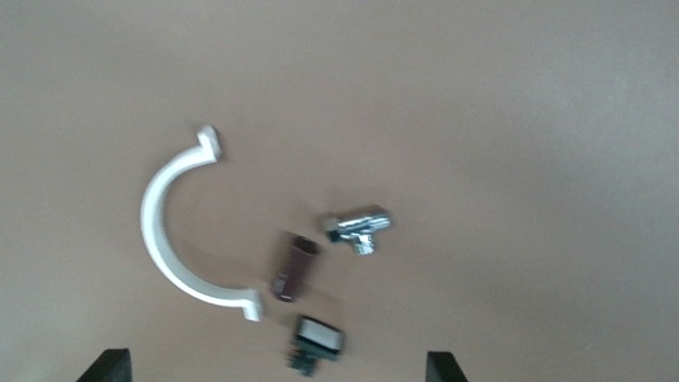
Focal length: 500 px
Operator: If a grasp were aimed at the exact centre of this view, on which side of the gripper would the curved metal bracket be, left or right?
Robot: left
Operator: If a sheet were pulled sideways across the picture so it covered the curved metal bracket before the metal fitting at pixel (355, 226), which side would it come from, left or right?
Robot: left
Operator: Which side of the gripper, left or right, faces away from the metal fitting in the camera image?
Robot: left
